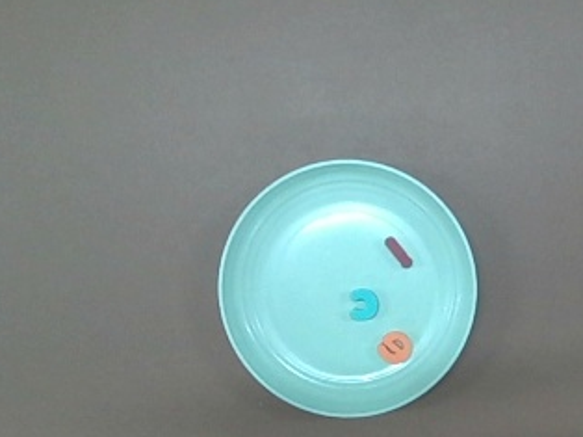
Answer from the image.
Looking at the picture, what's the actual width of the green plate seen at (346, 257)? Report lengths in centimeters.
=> 19.6 cm.
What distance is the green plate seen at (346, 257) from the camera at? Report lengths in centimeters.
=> 56.5 cm.
